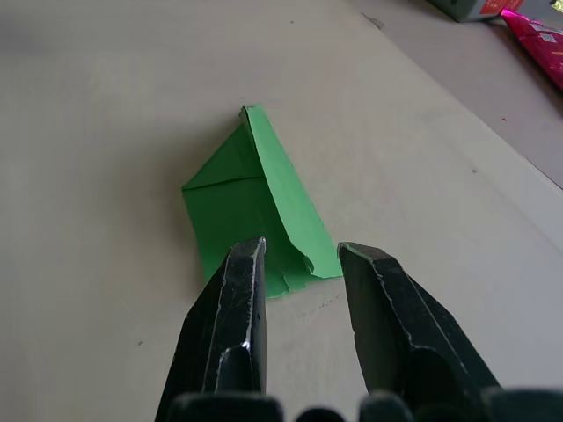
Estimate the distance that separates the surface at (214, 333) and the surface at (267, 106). approx 21 cm
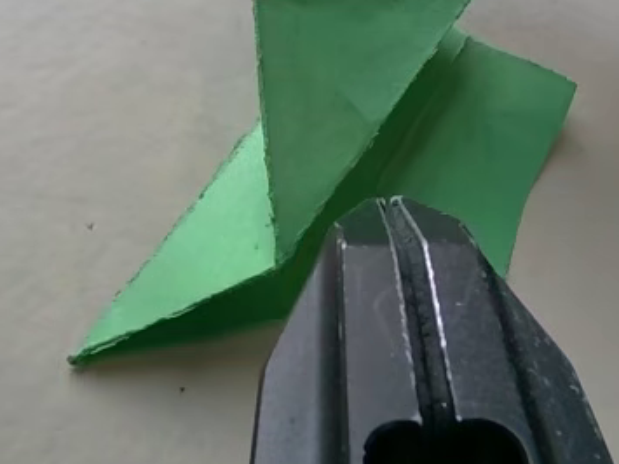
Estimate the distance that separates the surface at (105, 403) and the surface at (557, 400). approx 9 cm
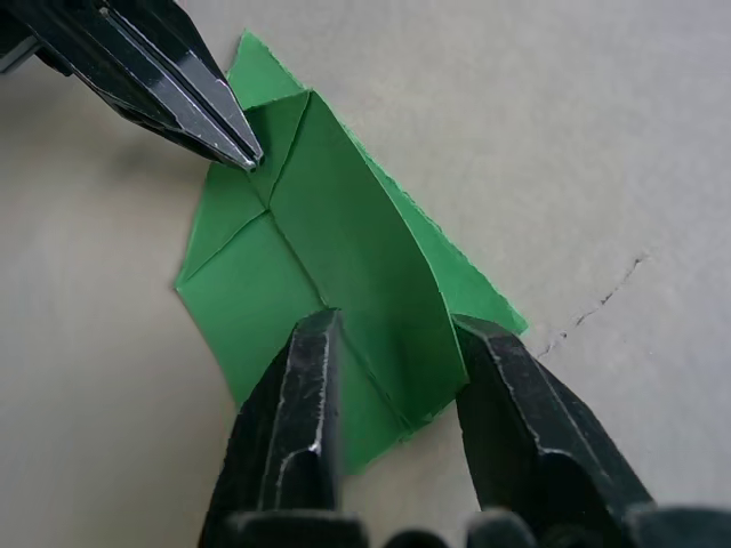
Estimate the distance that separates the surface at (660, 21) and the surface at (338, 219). approx 9 cm
